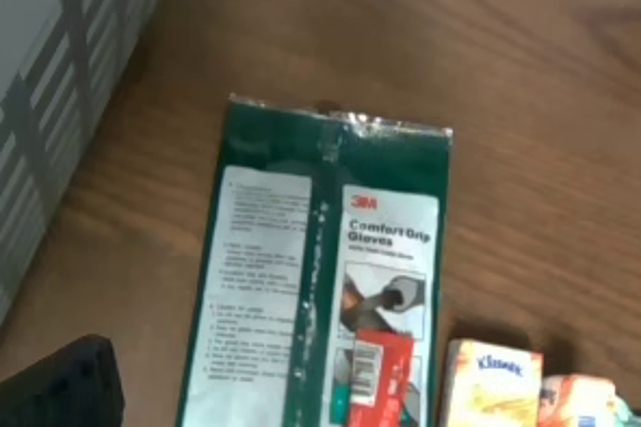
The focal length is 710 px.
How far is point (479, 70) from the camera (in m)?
0.493
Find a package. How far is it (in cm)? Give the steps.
Position in the image: (330, 187)
Endpoints: (198, 307), (431, 325)
Span in the image = sqrt((431 - 198)^2 + (325 - 307)^2) = 234 px
Real span: about 13.0 cm
Distance = focal length * real span / span in the image = 710 * 13.0 / 234 = 39.4 cm
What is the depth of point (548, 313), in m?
0.444
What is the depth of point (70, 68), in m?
0.241
